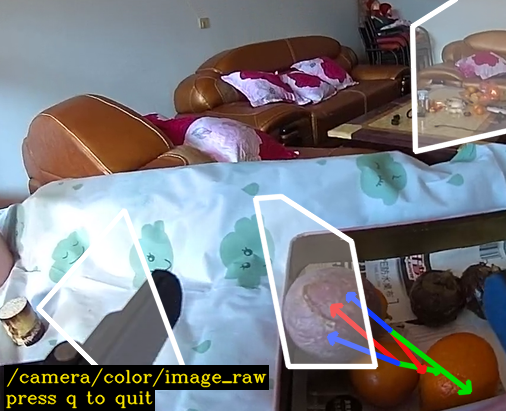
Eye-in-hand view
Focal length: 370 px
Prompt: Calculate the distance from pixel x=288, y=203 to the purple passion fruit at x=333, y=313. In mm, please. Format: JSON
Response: {"answer_mm": 149}

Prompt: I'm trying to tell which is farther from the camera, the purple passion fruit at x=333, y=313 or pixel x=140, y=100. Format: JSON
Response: {"answer": "pixel x=140, y=100"}

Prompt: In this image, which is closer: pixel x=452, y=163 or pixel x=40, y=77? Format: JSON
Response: {"answer": "pixel x=452, y=163"}

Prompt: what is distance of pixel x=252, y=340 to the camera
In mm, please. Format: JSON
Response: {"answer_mm": 232}

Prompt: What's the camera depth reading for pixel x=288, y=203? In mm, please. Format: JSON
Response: {"answer_mm": 295}

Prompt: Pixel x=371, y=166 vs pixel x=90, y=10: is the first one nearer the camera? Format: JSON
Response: {"answer": true}

